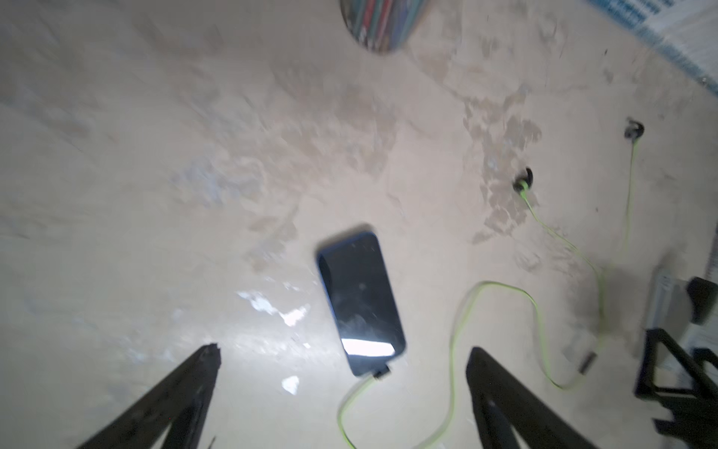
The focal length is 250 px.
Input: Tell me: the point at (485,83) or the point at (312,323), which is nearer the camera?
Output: the point at (312,323)
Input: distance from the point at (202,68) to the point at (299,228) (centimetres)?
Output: around 16.3cm
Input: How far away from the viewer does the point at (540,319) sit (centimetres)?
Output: around 35.2cm
